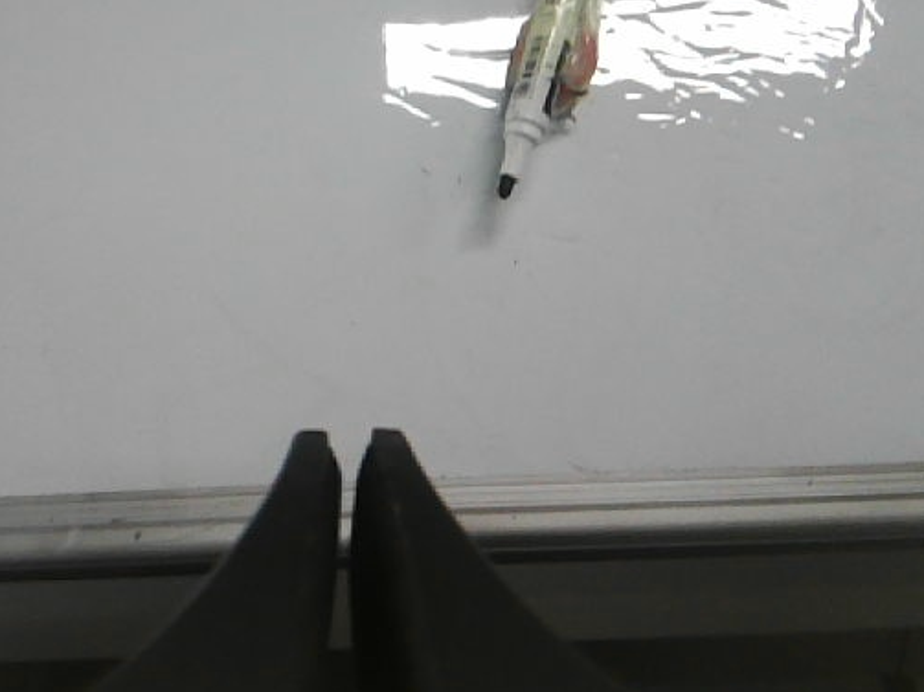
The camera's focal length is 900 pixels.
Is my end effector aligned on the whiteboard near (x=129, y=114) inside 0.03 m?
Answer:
no
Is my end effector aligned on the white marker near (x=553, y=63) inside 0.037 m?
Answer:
no
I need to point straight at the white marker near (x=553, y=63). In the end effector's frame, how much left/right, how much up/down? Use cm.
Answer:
It's 7.2 cm right and 2.0 cm up in the gripper's frame.
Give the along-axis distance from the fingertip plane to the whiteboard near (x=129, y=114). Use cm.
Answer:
22.5 cm more.
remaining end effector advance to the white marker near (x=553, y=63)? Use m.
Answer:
Around 0.208 m forward.
